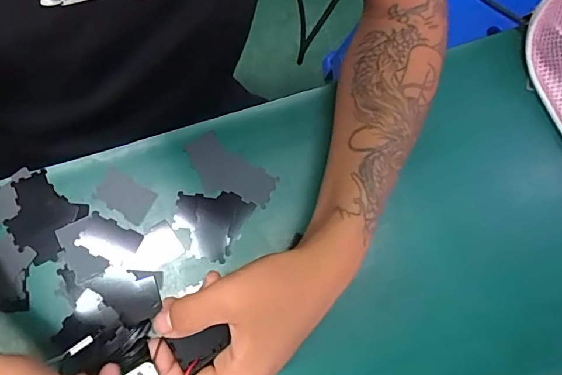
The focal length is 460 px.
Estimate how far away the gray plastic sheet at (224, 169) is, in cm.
42.1
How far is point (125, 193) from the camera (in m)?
0.418
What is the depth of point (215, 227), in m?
0.408
